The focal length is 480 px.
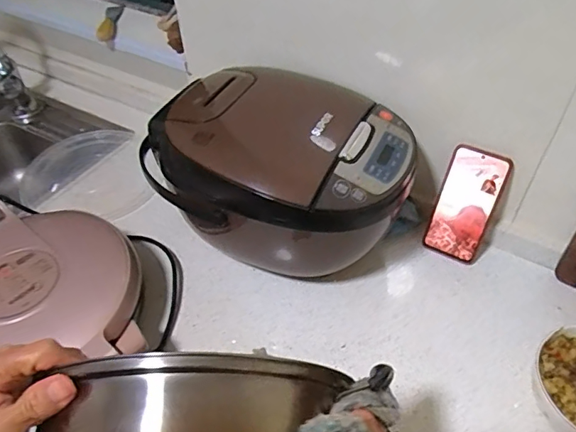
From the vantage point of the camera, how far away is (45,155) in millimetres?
883

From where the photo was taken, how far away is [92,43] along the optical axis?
3.248ft

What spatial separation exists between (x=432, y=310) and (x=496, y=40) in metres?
0.351

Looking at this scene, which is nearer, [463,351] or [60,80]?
[463,351]

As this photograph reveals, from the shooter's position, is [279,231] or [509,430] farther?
[279,231]

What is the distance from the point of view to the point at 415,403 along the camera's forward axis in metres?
0.573

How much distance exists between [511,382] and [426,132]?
0.342 m

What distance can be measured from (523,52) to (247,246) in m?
0.438

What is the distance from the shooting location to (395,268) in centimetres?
70.8

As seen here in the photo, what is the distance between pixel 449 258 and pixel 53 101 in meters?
0.866

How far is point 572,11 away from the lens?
0.500 m

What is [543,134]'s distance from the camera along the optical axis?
59.5cm

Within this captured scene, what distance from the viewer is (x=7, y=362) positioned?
328mm

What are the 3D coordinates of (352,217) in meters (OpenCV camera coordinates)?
(0.074, 0.002, 0.554)

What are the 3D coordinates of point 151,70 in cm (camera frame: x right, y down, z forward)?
(-26.4, -28.1, 93.3)

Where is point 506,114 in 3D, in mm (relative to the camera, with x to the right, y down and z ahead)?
(274, -127, 605)

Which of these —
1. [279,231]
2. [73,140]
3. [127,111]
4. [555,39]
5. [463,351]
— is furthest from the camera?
[127,111]

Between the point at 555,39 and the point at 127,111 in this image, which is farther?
the point at 127,111

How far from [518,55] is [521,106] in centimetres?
6.1

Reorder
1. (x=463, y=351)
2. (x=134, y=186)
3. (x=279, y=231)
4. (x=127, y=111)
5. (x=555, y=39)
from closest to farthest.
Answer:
(x=555, y=39) < (x=463, y=351) < (x=279, y=231) < (x=134, y=186) < (x=127, y=111)

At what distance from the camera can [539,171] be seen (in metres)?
0.629

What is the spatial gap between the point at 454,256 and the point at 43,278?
559 mm

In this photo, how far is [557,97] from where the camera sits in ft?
1.821
